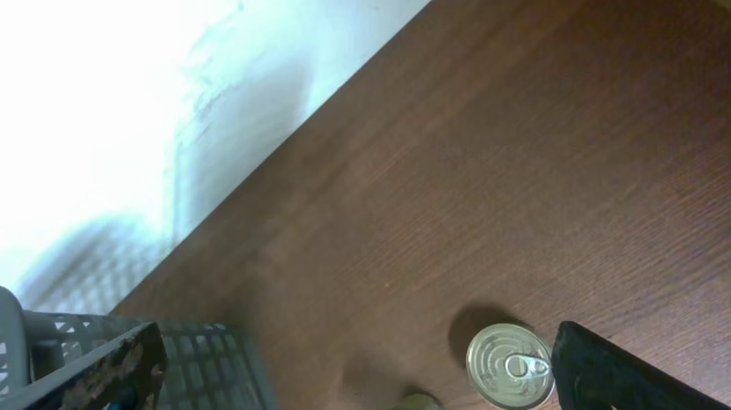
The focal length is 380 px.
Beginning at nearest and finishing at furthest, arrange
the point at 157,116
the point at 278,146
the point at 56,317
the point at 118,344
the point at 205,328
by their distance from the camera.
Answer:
the point at 118,344 < the point at 56,317 < the point at 157,116 < the point at 205,328 < the point at 278,146

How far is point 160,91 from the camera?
38.9 centimetres

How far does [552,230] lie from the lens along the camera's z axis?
0.368 m

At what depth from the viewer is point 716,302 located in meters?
0.304

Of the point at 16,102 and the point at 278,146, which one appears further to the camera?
the point at 278,146

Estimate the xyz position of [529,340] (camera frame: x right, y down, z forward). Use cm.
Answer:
(14.5, 12.0, 33.4)

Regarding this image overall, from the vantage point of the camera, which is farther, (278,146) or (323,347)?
(278,146)

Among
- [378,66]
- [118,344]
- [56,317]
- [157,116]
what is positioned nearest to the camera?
[118,344]

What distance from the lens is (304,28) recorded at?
0.421 meters

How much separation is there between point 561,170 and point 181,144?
43.3 centimetres

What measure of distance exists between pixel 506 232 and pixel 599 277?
0.091 meters

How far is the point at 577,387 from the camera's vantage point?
0.275ft

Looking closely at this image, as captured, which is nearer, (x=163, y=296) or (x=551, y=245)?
(x=551, y=245)

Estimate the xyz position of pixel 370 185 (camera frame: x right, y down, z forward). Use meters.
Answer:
(0.006, -0.025, 0.471)

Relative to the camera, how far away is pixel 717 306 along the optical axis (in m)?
0.304

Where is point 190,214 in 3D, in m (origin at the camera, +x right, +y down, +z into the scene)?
(-0.269, 0.014, 0.573)

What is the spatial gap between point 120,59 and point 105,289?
1.435 ft

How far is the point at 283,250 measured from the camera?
515mm

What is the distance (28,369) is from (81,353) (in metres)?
0.048

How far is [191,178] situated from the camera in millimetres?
514

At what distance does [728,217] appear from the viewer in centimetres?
31.0

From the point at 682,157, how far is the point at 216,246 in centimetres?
57.6

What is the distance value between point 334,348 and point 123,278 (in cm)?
40.3
